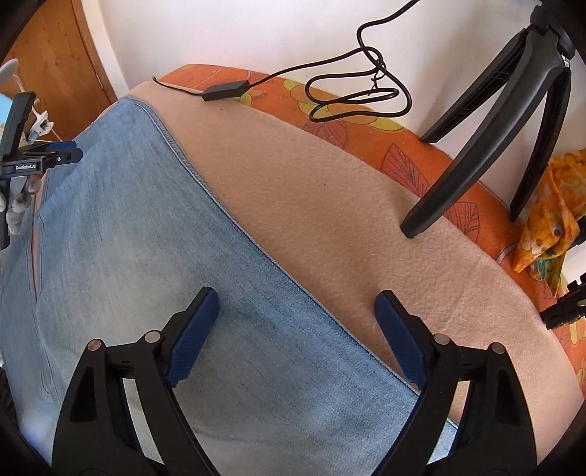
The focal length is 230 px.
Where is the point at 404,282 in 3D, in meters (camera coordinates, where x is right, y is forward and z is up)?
(0.065, 0.121, -0.030)

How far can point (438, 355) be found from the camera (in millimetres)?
60

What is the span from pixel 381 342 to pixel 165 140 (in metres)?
0.252

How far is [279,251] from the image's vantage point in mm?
133

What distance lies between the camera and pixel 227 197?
153mm

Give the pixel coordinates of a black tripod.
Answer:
(494,128)

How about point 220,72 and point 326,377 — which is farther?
point 220,72

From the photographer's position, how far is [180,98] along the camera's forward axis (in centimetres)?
24.6

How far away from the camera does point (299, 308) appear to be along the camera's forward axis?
4.53 inches

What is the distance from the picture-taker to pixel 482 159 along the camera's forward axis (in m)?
0.080

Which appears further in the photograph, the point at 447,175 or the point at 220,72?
the point at 220,72

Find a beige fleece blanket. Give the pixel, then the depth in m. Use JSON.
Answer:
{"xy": [330, 183], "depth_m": 0.155}

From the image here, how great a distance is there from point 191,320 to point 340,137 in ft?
0.565

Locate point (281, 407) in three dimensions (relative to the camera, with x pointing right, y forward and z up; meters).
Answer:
(-0.007, 0.092, -0.091)

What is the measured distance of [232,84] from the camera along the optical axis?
0.691 ft

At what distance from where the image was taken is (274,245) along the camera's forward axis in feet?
0.441

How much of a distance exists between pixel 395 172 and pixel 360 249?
74 mm

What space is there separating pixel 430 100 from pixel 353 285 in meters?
0.169

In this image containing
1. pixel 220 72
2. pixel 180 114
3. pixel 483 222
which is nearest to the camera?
pixel 483 222
